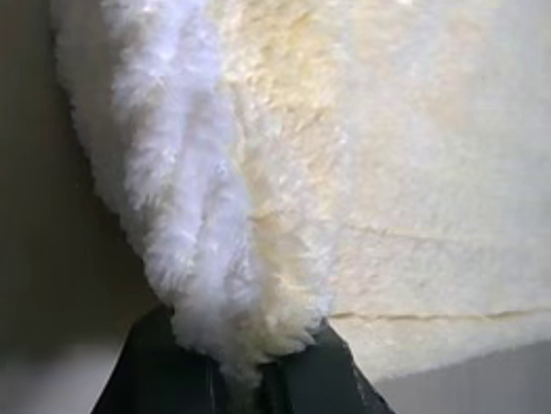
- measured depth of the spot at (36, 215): 0.089 m
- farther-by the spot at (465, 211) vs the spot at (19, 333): 0.072 m
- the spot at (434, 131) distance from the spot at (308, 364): 0.077 m
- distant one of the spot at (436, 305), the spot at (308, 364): the spot at (436, 305)
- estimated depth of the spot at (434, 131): 0.143 m
